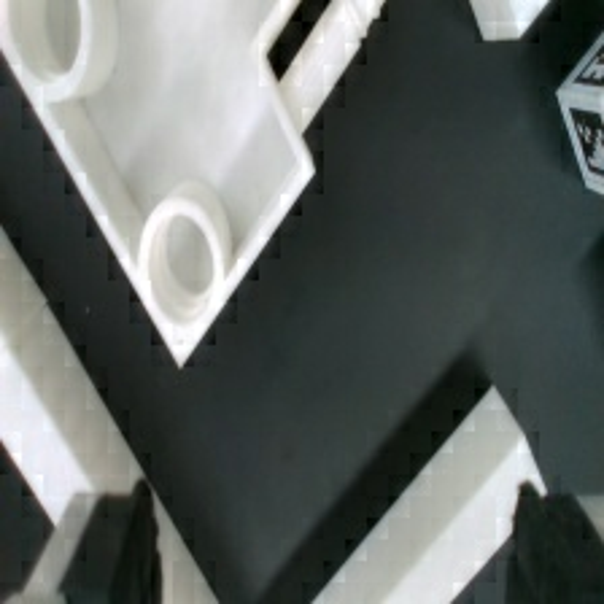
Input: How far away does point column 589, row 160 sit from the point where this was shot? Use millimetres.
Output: Estimated at 183 millimetres.
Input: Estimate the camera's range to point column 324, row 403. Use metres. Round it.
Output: It's roughly 0.21 metres from the lens.
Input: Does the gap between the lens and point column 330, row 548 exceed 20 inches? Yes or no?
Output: No.
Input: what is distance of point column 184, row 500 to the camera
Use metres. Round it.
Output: The depth is 0.22 metres.
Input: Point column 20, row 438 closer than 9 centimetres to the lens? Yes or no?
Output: No.
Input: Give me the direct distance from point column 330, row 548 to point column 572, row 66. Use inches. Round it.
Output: The distance is about 7 inches.
